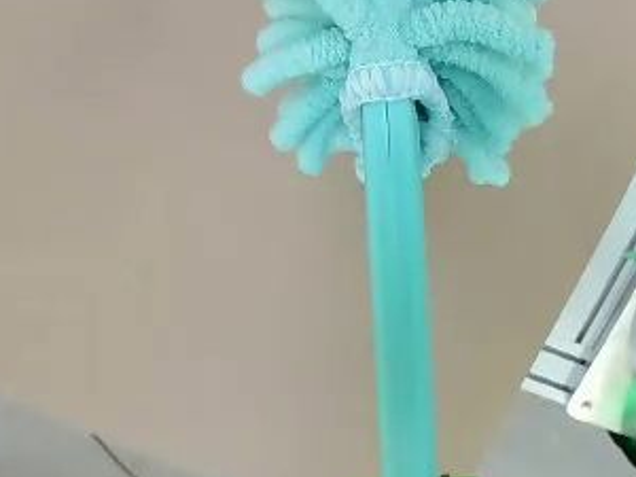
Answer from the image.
Checking: how far is the spot at 3,168 from my camera right now (m)?

0.473 m

If I'm looking through this camera, how far away is the spot at 617,109 (m)?

0.410 m

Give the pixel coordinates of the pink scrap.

I don't see any pink scrap in this image.

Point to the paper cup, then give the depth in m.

The camera can't see the paper cup from here.

